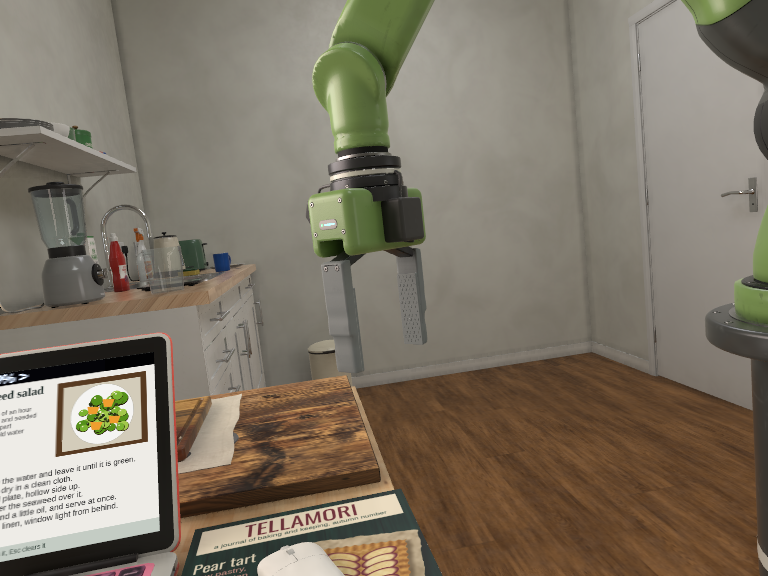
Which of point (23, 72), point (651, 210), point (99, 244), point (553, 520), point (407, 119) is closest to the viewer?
point (553, 520)

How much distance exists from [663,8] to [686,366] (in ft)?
6.152

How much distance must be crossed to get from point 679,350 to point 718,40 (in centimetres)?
297.3

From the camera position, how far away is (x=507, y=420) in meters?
2.742

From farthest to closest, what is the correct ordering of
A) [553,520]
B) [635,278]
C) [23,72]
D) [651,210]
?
[635,278] → [651,210] → [23,72] → [553,520]

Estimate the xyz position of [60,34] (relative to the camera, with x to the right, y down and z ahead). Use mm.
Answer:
(-1419, -1112, 2353)

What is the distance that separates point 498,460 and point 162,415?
1.985 m

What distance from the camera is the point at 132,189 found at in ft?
10.232

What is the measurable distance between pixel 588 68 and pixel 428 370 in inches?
87.95

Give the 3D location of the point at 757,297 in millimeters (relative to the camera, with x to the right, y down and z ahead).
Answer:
(259, 7, 372)

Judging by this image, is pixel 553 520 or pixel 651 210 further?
pixel 651 210

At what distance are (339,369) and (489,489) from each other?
1824mm

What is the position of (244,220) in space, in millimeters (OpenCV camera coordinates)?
(-884, -428, 3399)

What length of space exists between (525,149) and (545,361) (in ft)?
4.809

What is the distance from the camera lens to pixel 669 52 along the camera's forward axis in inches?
107.77

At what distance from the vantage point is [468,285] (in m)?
3.668

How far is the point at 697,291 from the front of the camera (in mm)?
2756

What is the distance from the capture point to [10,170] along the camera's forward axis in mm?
1786

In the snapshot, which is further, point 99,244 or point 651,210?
point 651,210

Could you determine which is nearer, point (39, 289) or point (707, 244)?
point (39, 289)

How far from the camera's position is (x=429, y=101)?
11.529ft

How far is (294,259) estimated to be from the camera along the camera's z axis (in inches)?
136.61

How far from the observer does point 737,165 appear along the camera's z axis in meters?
2.411
